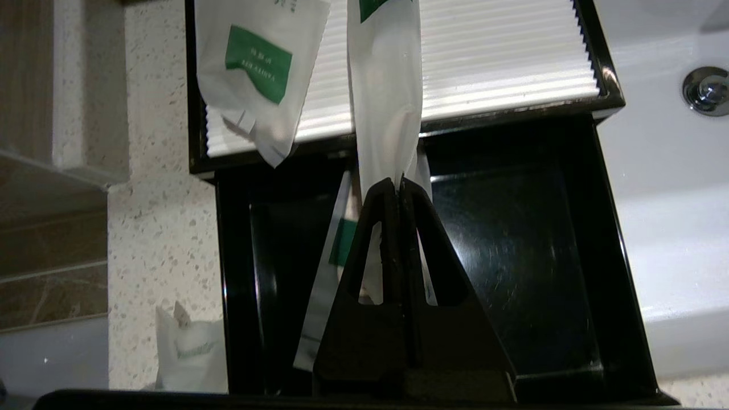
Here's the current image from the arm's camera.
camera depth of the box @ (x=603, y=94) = 17.4 centimeters.
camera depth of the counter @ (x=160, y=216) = 25.4 centimeters.
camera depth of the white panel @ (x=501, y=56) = 18.4 centimeters.
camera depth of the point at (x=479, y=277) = 21.5 centimeters.
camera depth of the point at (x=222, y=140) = 18.7 centimeters.
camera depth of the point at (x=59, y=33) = 23.7 centimeters.
